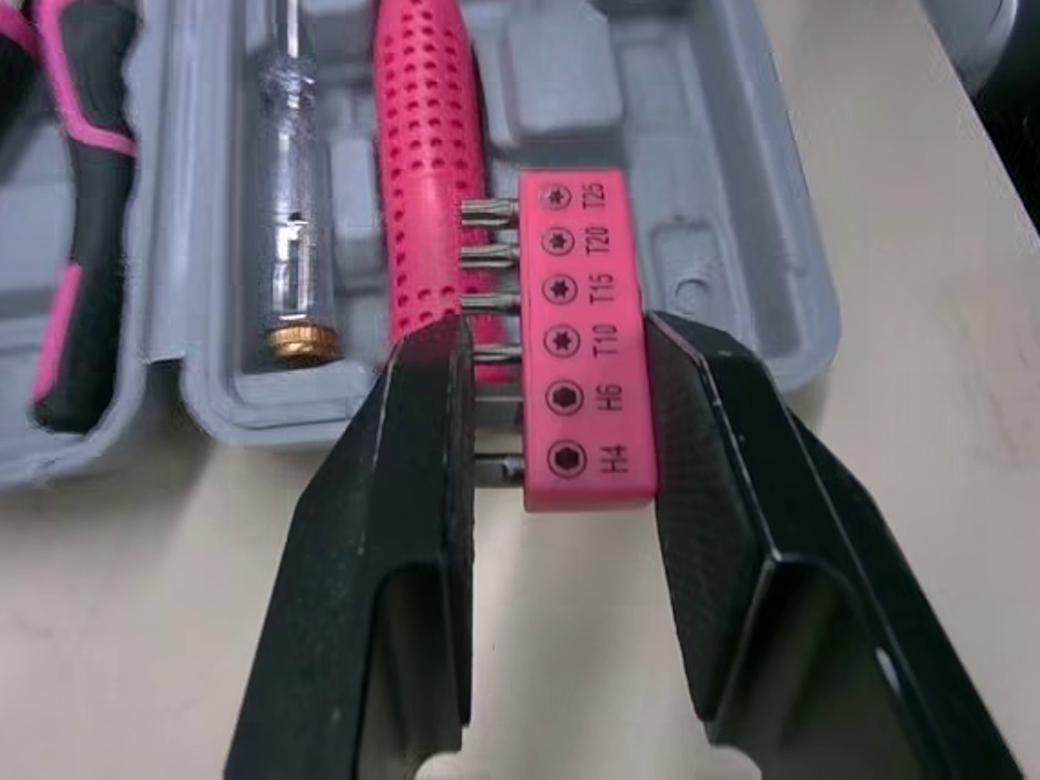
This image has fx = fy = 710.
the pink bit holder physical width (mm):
16
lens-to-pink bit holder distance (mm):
94
